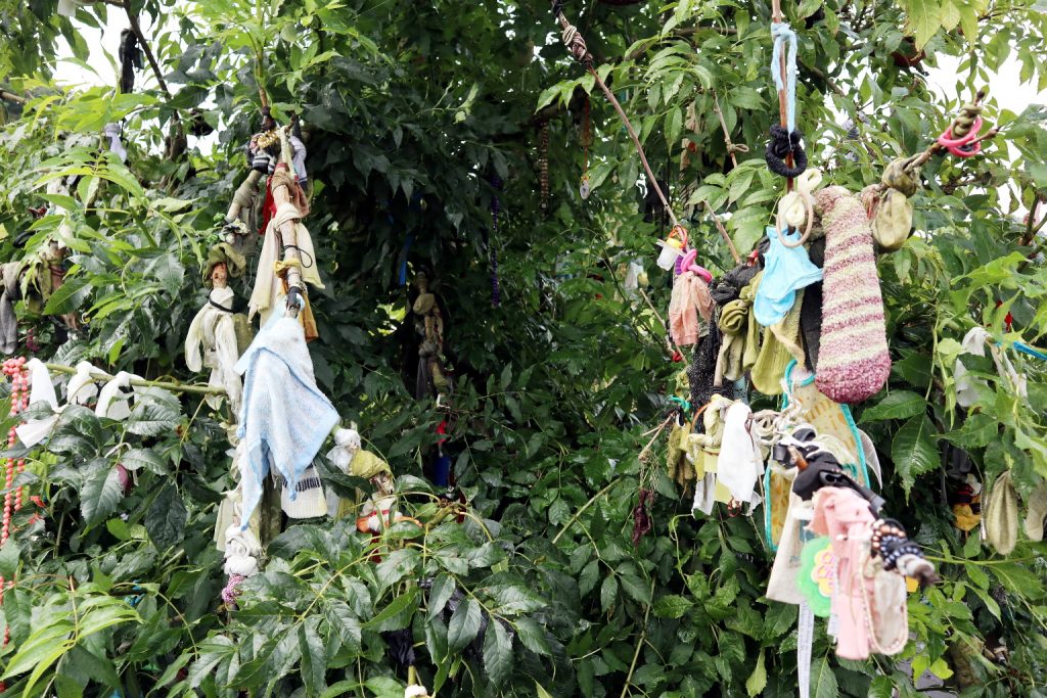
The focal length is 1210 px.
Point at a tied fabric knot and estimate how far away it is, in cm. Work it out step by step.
Pixel: (776, 67)
Opposite edges: (780, 22), (790, 130)
Apparent size = √((790 − 780)² + (130 − 22)²) = 108 px
Real size ≈ 11.6 cm
Depth = focal length × real size ÷ apparent size = 1210 × 11.6 ÷ 108 = 130.0 cm
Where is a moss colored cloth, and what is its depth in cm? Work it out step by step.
Pixel: (738, 336)
Opposite edges: (729, 380), (756, 274)
Apparent size = √((756 − 729)² + (380 − 274)²) = 109 px
Real size ≈ 12.3 cm
Depth = focal length × real size ÷ apparent size = 1210 × 12.3 ÷ 109 = 136.5 cm
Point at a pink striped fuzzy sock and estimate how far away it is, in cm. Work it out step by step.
Pixel: (851, 304)
Opposite edges: (844, 188), (855, 402)
Apparent size = √((855 − 844)² + (402 − 188)²) = 214 px
Real size ≈ 20.8 cm
Depth = focal length × real size ÷ apparent size = 1210 × 20.8 ÷ 214 = 117.6 cm
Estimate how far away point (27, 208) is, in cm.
214.0
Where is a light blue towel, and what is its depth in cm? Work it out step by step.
Pixel: (279, 409)
Opposite edges: (246, 526), (286, 317)
Apparent size = √((286 − 246)² + (526 − 317)²) = 213 px
Real size ≈ 26.0 cm
Depth = focal length × real size ÷ apparent size = 1210 × 26.0 ÷ 213 = 147.7 cm
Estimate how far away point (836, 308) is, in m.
1.18
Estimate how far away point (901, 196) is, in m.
1.20
